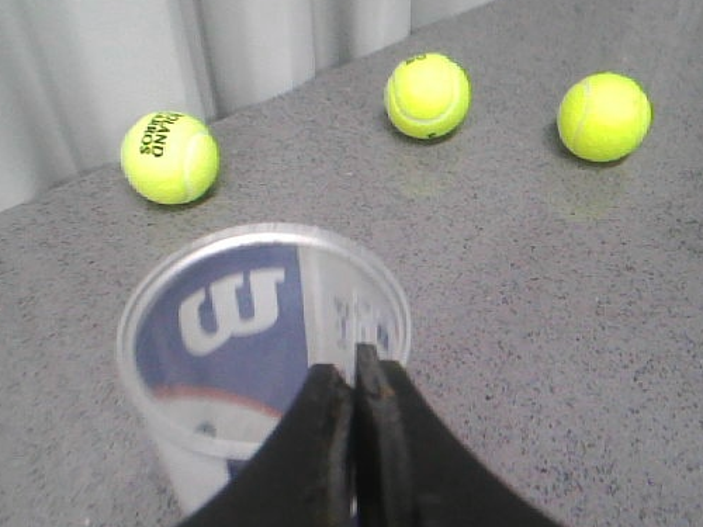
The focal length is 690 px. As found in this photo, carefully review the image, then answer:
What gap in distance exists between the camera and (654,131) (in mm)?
585

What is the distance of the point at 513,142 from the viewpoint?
0.581 meters

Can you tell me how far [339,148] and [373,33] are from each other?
161 mm

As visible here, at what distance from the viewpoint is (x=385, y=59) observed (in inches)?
26.81

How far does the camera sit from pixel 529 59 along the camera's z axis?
2.210 ft

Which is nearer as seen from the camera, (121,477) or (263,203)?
(121,477)

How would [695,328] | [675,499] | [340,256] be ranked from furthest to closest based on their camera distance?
1. [695,328]
2. [675,499]
3. [340,256]

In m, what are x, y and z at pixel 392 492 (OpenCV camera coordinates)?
(0.005, 0.027, 0.083)

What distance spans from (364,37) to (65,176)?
31.2 centimetres

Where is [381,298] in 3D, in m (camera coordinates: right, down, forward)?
(0.011, 0.012, 0.241)

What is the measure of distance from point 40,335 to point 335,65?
1.267 ft

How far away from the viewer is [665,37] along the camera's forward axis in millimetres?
696

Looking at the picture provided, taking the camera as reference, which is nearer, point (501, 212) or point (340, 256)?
point (340, 256)

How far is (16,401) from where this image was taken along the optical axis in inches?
16.43

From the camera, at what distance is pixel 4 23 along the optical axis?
1.511 feet

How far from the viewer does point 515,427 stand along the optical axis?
1.290 feet

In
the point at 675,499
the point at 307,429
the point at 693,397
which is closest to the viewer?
the point at 307,429

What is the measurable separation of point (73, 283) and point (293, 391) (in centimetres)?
28.3

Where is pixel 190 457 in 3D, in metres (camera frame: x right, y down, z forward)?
(-0.044, 0.053, 0.190)

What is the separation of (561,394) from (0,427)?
0.328 m

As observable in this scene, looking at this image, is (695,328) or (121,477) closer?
(121,477)

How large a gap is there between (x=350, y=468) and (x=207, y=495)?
11.6 centimetres

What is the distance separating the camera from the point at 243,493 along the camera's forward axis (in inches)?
3.03
